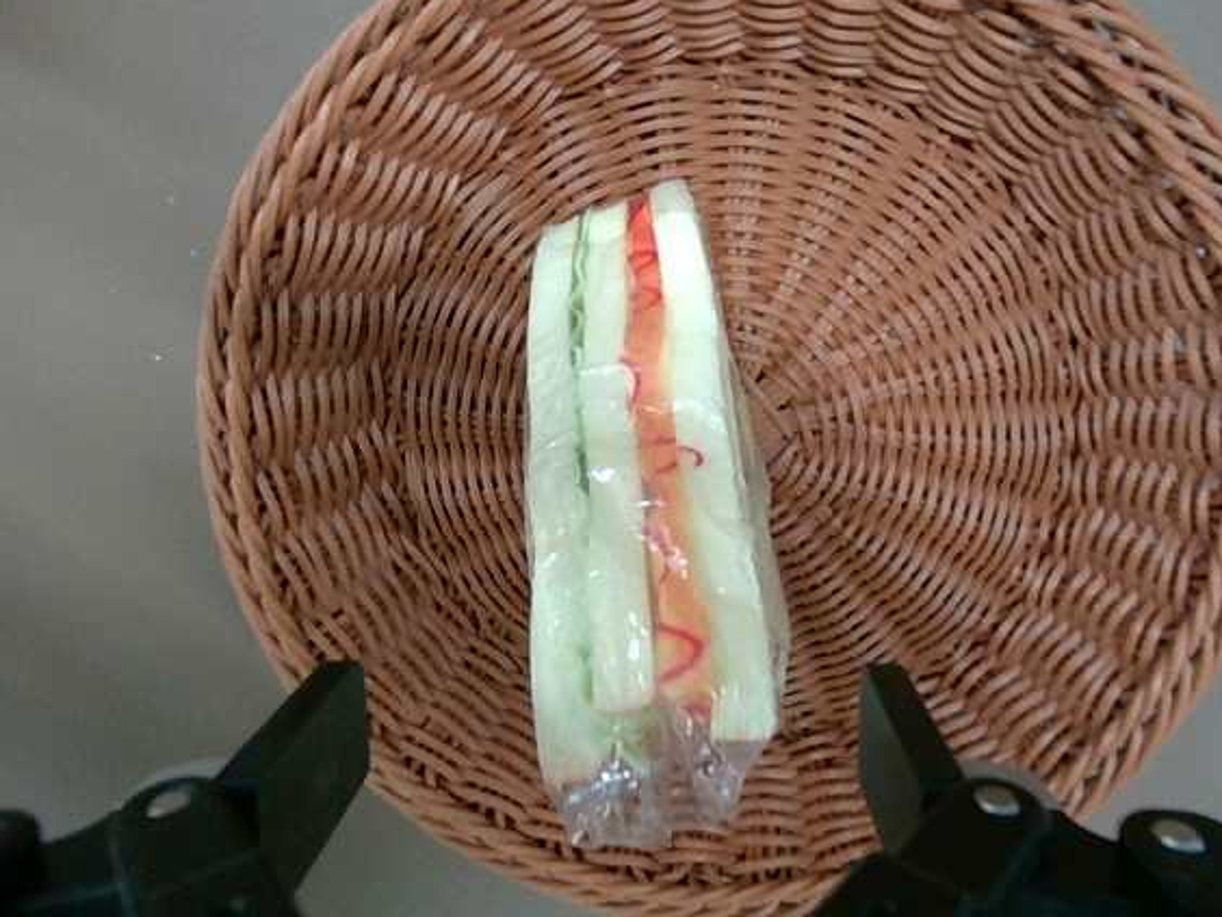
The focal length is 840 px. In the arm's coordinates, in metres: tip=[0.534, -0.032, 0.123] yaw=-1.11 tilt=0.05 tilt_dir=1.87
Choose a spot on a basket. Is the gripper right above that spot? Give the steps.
Basket: at (999, 311)
Spot straight below the gripper: (619, 676)
Gap right in the picture ~ 0.106 m
Gap up in the picture ~ 0.065 m
Picture right, in the arm's axes = (cos(yaw), sin(yaw)) = (cos(-1.11), sin(-1.11)) = (0.445, -0.896)
Picture up, in the arm's axes = (-sin(yaw), cos(yaw)) = (0.896, 0.445)
Move = gap right * picture right + gap up * picture up = 0.106 * (0.445, -0.896) + 0.065 * (0.896, 0.445) = (0.105, -0.066) m
Target = tip + move = (0.534, -0.032) + (0.105, -0.066) = (0.639, -0.098) m
Distance to move = sqrt(0.105**2 + (-0.066)**2) = 0.124 m
Lined up (within 0.02 m)? 0.124 >= 0.02, so no
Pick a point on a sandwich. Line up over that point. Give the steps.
Sandwich: at (644, 506)
Spot straight below the gripper: (619, 676)
Gap right in the picture ~ 0.003 m
Gap up in the picture ~ 0.027 m
Picture right, in the arm's axes = (cos(yaw), sin(yaw)) = (cos(-1.11), sin(-1.11)) = (0.445, -0.896)
Picture up, in the arm's axes = (-sin(yaw), cos(yaw)) = (0.896, 0.445)
Move = gap right * picture right + gap up * picture up = 0.003 * (0.445, -0.896) + 0.027 * (0.896, 0.445) = (0.026, 0.009) m
Target = tip + move = (0.534, -0.032) + (0.026, 0.009) = (0.560, -0.023) m
Distance to move = sqrt(0.026**2 + 0.009**2) = 0.028 m
Lined up before the move (within 0.02 m)? 0.028 >= 0.02, so no
